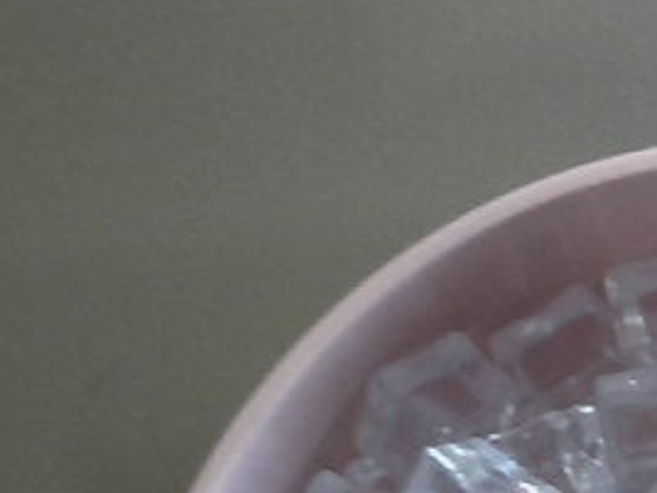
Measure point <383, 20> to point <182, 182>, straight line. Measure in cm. Around 6.2 cm.
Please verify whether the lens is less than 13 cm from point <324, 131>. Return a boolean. False
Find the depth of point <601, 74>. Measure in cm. 27.6 cm, roughly.
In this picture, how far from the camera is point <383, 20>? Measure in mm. Point <383, 20> sits about 279 mm away.
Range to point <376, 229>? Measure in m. I'd estimate 0.274 m.
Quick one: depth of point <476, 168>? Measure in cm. Somewhere near 27.5 cm.
